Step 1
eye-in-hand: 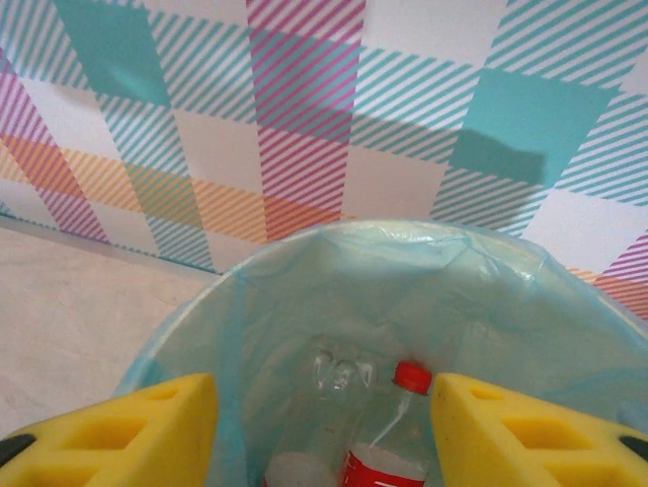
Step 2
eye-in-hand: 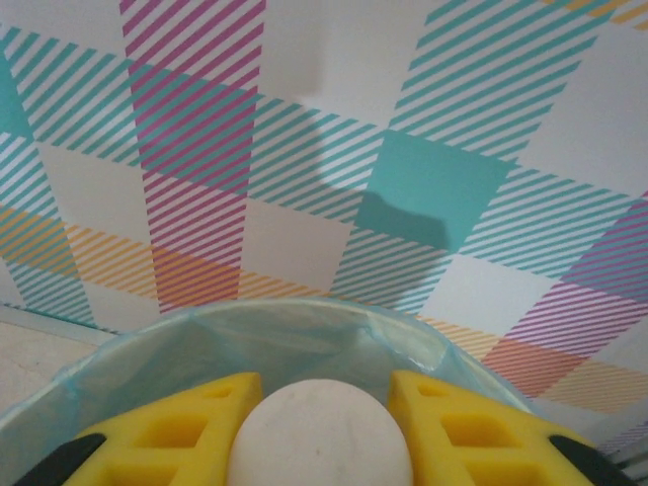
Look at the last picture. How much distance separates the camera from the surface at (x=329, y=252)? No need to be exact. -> 0.34 meters
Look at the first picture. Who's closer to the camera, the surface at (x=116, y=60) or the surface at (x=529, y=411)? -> The surface at (x=529, y=411)
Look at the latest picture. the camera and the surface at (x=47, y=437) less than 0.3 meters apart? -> Yep
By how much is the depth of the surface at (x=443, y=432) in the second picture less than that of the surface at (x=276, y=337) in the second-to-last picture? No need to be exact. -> 0.19 meters
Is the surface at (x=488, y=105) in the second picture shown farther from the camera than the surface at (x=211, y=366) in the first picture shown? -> Yep
